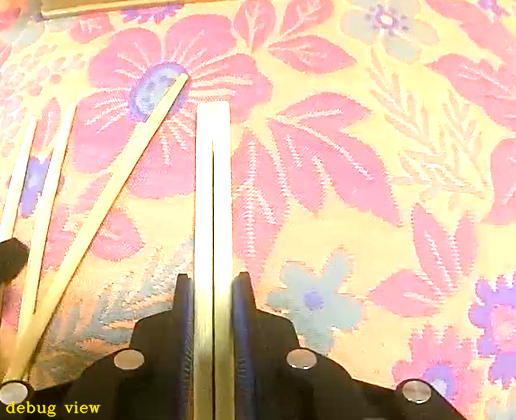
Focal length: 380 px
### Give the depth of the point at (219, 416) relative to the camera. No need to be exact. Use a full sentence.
Looking through the camera, the point at (219, 416) is about 0.11 metres away.

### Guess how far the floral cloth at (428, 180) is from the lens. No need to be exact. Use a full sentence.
The floral cloth at (428, 180) appears at a camera distance of 0.15 metres.

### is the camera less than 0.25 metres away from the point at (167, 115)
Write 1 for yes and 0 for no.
1

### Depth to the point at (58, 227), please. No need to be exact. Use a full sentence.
The depth at the point at (58, 227) is 0.14 metres.

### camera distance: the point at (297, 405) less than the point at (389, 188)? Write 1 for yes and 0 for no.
1

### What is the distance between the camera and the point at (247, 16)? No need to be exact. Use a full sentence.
The depth of the point at (247, 16) is 0.19 metres.

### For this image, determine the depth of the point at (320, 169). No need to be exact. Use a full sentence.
The camera sees the point at (320, 169) at a depth of 0.15 metres.

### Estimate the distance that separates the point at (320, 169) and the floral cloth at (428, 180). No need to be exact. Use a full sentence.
The distance from the point at (320, 169) to the floral cloth at (428, 180) is 0.05 metres.

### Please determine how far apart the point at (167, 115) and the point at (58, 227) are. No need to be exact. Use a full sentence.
The point at (58, 227) lies at a distance from the point at (167, 115) of about 0.07 metres.

